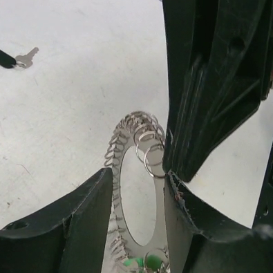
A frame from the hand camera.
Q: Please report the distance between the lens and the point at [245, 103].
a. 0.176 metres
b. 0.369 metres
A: a. 0.176 metres
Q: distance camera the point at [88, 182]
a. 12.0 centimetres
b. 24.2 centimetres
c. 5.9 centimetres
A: a. 12.0 centimetres
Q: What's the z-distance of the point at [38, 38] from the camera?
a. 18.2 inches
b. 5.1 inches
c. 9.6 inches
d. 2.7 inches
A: a. 18.2 inches
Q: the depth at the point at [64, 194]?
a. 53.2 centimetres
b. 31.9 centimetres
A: b. 31.9 centimetres
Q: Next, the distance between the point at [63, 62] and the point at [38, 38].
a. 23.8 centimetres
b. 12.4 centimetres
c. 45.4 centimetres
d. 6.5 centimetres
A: d. 6.5 centimetres
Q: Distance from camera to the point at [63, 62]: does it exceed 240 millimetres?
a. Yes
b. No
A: a. Yes
